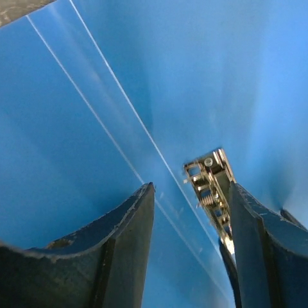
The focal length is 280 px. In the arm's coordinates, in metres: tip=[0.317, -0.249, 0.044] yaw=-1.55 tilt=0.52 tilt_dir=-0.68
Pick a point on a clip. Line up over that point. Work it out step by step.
Clip: pixel (210, 183)
Where the gripper would land: (172, 159)
Gap right in the image ≈ 0.026 m
Gap up in the image ≈ -0.025 m
Image right, in the arm's axes = (cos(yaw), sin(yaw)) = (cos(-1.55), sin(-1.55)) = (0.021, -1.000)
Image up, in the arm's axes = (-sin(yaw), cos(yaw)) = (1.000, 0.021)
Move = gap right × image right + gap up × image up = 0.026 × (0.021, -1.000) + (-0.025) × (1.000, 0.021) = (-0.024, -0.027) m
Target = tip + move = (0.317, -0.249) + (-0.024, -0.027) = (0.293, -0.276) m
Length of the move = √((-0.024)² + (-0.027)²) = 0.036 m
Lined up to begin with (within 0.02 m)? 0.036 ≥ 0.02, so no
